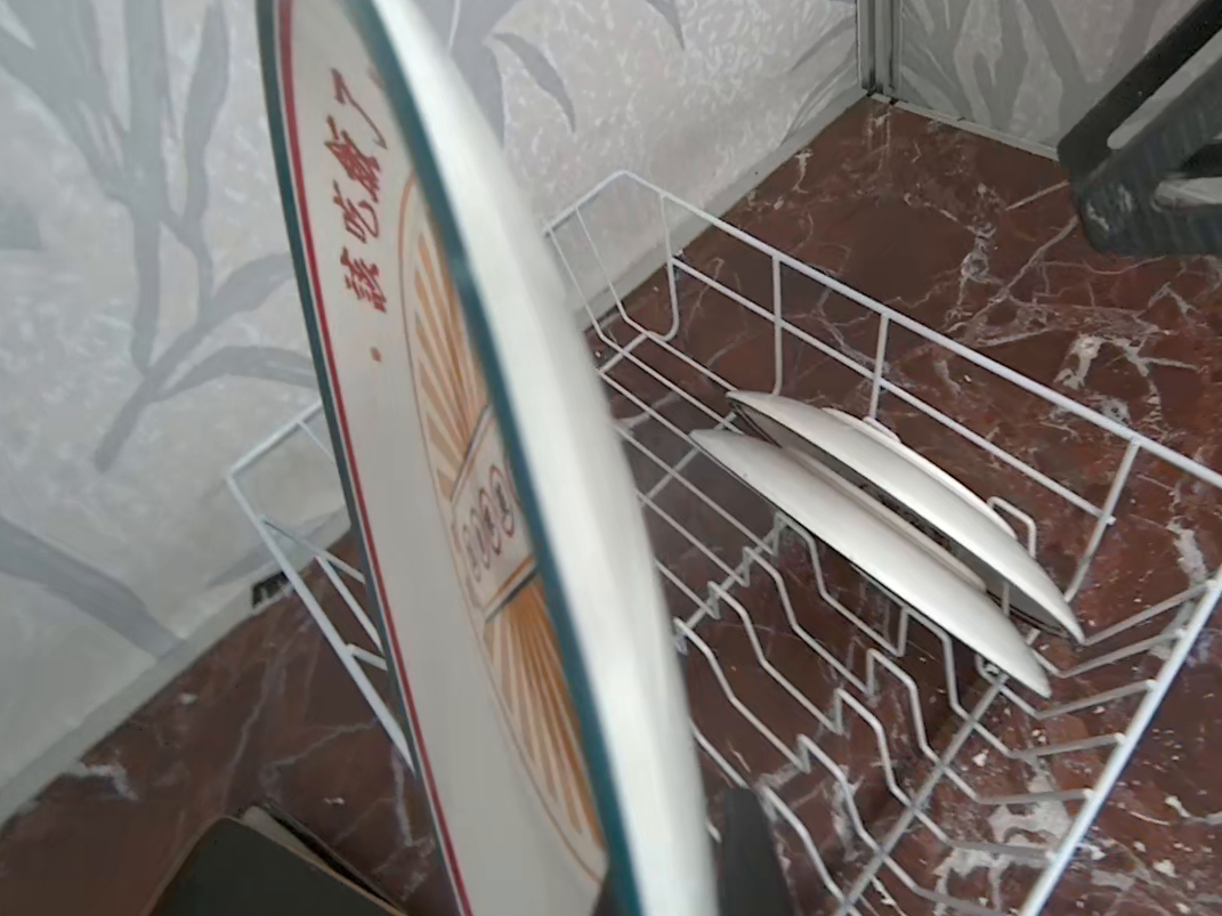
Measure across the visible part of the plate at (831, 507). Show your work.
Real size ≈ 15.8 cm
Edge pixels: (728, 431), (1041, 666)
Apparent size = sqrt((1041 - 728)^2 + (666 - 431)^2) = 391 px
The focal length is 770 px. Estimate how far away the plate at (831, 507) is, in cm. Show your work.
Distance from the camera = focal length * real size / apparent size = 770 * 15.8 / 391 = 31.1 cm
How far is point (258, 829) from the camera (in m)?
0.404
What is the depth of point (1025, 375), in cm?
50.5
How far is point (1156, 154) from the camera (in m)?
0.165
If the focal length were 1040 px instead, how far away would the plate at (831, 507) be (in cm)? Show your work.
Distance from the camera = focal length * real size / apparent size = 1040 * 15.8 / 391 = 42.0 cm
